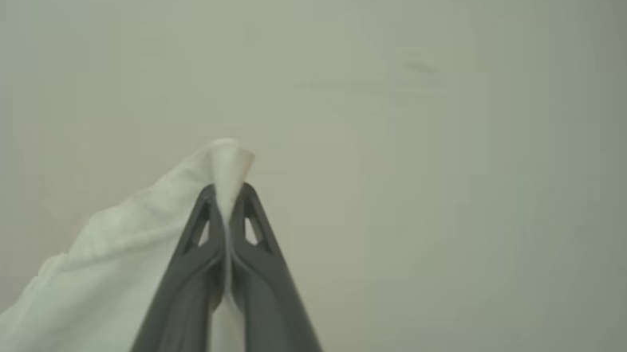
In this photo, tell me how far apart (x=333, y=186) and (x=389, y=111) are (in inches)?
2.78

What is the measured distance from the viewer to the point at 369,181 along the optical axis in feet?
1.02

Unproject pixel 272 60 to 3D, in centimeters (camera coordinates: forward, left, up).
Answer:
(30.6, 3.2, 9.1)

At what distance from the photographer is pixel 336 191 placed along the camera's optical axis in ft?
1.02

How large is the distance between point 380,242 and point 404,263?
25 mm

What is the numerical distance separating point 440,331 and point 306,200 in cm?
15.2

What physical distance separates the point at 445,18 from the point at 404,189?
130 millimetres

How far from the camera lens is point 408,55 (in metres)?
0.31

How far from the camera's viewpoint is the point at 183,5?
0.31m

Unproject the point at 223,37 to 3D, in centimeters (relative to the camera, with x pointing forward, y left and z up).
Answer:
(30.8, 7.2, 11.2)

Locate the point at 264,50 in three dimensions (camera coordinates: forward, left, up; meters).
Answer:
(0.306, 0.039, 0.099)

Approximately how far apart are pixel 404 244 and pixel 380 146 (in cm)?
7.9

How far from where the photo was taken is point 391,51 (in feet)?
1.01

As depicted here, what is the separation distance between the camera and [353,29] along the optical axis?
305mm

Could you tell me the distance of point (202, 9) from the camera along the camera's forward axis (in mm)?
308

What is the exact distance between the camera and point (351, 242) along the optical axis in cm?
31.4

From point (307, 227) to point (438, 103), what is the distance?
0.444 feet

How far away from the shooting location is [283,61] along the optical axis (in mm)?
306
